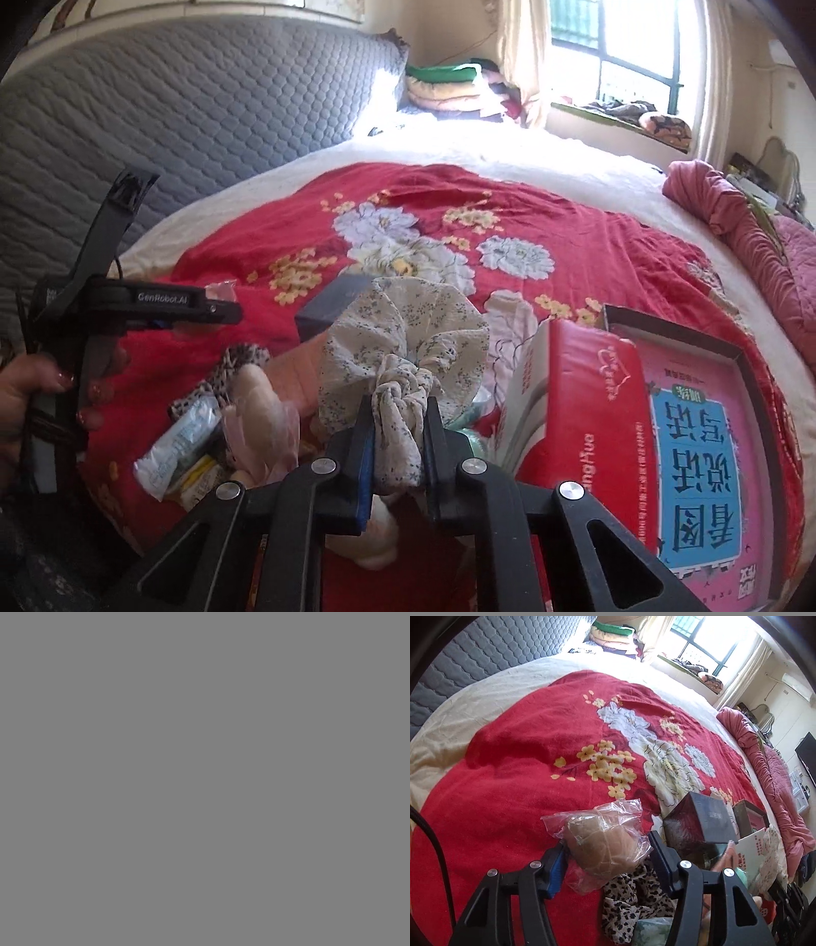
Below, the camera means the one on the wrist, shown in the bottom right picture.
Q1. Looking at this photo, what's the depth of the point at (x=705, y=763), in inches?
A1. The camera is 14.1in from the point at (x=705, y=763).

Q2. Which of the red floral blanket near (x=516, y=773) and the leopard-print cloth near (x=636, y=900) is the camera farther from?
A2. The red floral blanket sits farther back.

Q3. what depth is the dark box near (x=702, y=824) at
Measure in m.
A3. Approximately 0.148m.

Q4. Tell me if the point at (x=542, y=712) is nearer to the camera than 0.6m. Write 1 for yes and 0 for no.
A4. 1

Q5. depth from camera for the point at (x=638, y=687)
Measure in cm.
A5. The camera is 44.0cm from the point at (x=638, y=687).

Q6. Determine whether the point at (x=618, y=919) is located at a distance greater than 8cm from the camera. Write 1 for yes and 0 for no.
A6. 1

